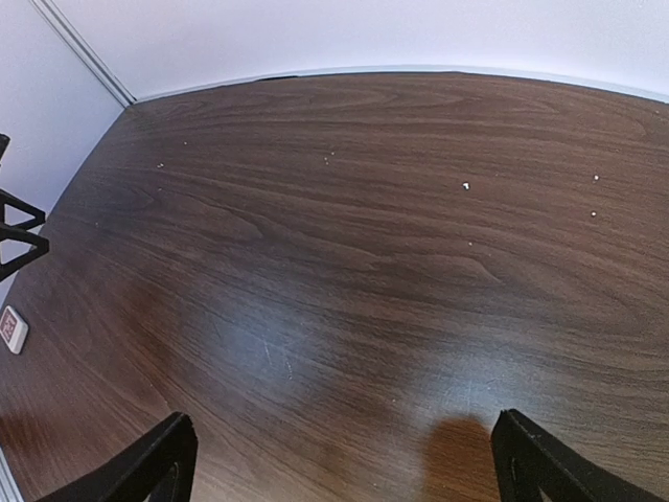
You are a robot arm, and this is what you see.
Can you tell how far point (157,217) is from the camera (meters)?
Approximately 0.398 meters
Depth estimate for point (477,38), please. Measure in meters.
Approximately 0.329 meters
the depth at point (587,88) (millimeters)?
Approximately 278 millimeters
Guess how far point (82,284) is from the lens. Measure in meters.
Approximately 0.397 meters
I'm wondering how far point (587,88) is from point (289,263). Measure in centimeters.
Approximately 34.8 centimeters
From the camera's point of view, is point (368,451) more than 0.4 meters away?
No
